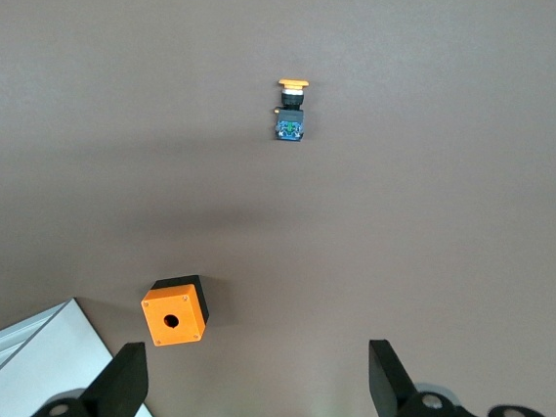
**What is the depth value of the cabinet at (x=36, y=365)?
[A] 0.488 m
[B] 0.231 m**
[A]

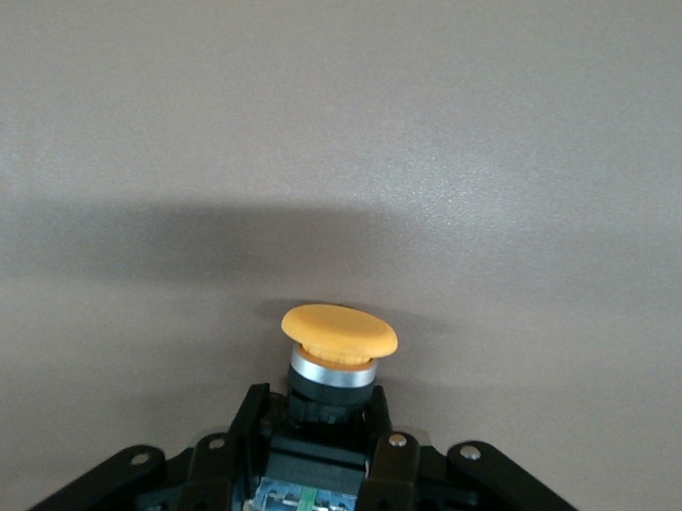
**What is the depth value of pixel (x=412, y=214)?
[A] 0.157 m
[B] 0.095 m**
[A]

